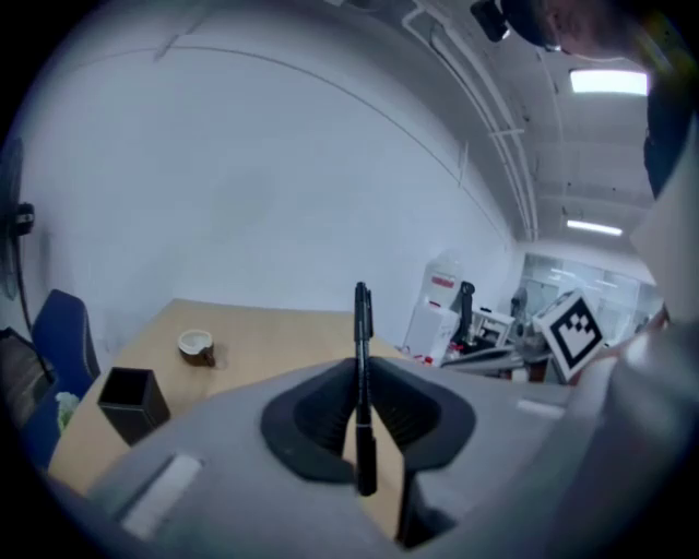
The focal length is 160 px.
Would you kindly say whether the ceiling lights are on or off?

They are on.

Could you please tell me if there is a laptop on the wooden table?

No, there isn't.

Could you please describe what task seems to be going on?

The gripper is holding a dark pen-like object above a table, perhaps to place it in the black holder.

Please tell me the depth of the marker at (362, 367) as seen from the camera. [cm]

10 centimetres

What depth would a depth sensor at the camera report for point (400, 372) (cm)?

8 centimetres

